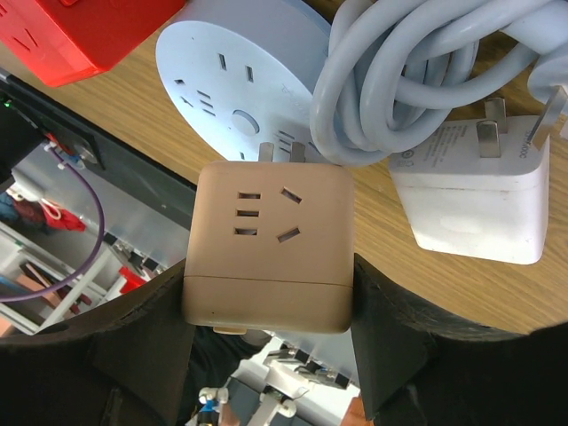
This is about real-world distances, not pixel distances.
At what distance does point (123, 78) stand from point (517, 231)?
256mm

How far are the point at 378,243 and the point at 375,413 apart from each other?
17.6 centimetres

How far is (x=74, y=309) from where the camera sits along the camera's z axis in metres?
1.899

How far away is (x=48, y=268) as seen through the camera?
1797 millimetres

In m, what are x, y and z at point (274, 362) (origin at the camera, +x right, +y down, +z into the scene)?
(-0.032, 0.422, 1.003)

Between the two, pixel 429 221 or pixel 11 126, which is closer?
pixel 429 221

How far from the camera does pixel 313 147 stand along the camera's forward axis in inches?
5.64

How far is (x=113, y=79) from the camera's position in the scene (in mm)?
254

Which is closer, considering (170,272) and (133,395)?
(133,395)

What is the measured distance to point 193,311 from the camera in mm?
115

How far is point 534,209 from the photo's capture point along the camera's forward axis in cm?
12.5

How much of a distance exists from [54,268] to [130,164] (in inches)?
71.34

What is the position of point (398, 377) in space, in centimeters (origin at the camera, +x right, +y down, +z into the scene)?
(2.5, 3.5, 7.6)

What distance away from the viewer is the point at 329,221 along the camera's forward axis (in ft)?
0.391

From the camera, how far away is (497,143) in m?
0.120

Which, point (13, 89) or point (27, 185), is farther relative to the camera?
point (27, 185)

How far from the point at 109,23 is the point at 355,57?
10.3 cm
